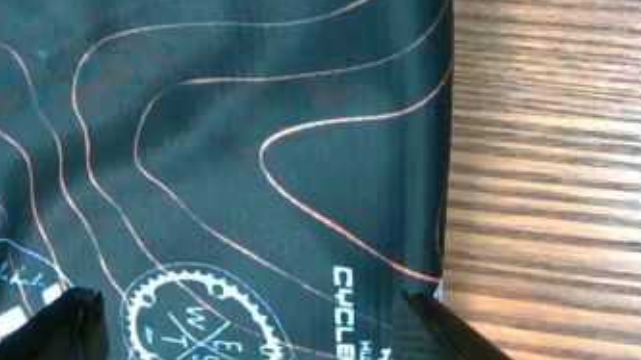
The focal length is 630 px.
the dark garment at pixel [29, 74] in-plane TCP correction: left by 5.2 cm, then up by 1.3 cm
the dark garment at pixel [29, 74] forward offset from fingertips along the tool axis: 6.4 cm
